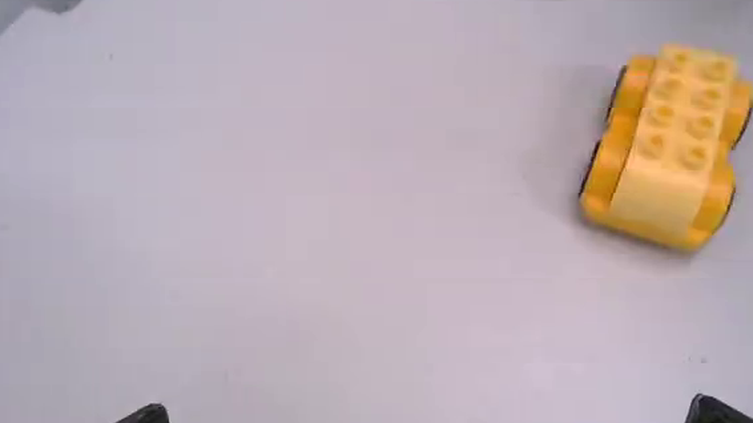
### Checking: how far is the car from my camera right now?
A: 11.3 centimeters
B: 21.2 centimeters
B

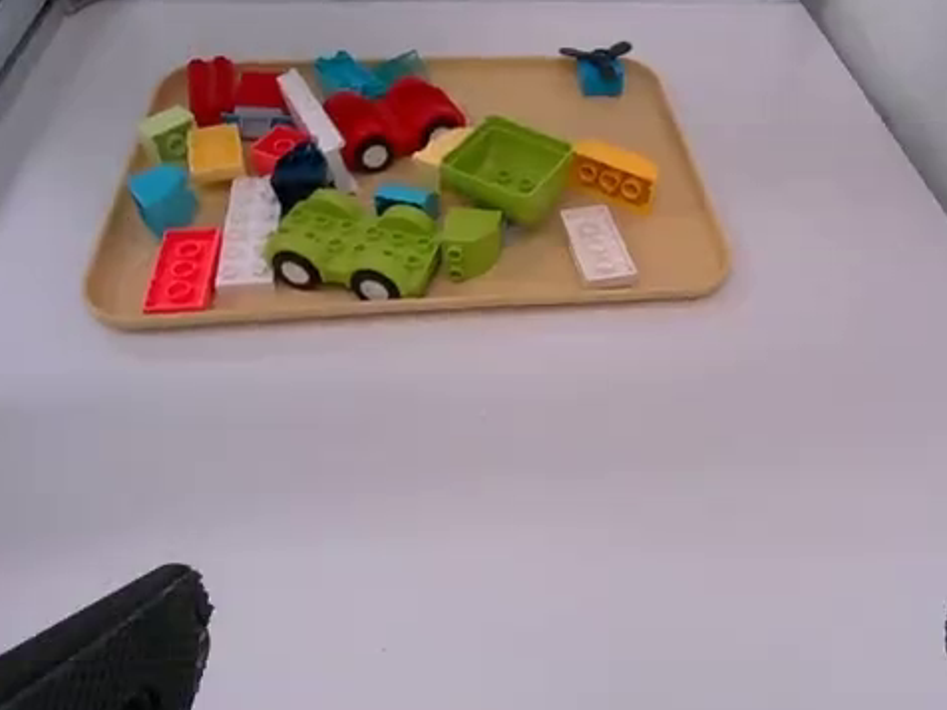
### Checking: how far is the green car at pixel <355, 249> from my camera right now?
A: 45.1 centimeters
B: 28.7 centimeters
C: 11.7 centimeters
D: 18.3 centimeters
A

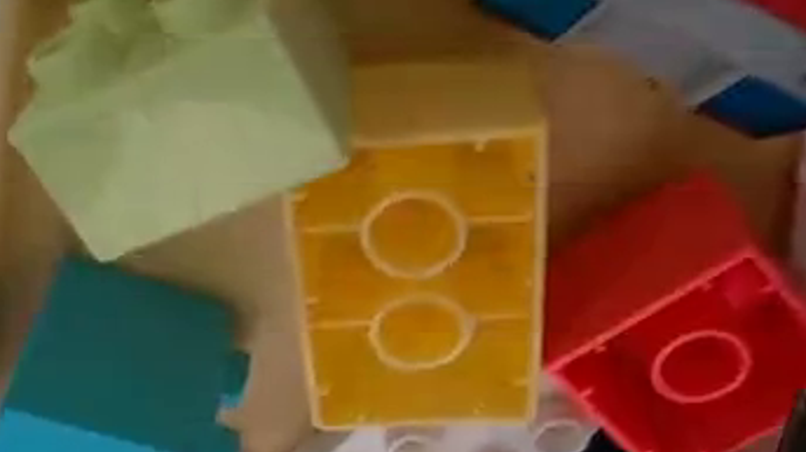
### Checking: how far is the small red block at pixel <699, 319> from my camera right now?
A: 23.0 centimeters
B: 12.1 centimeters
B

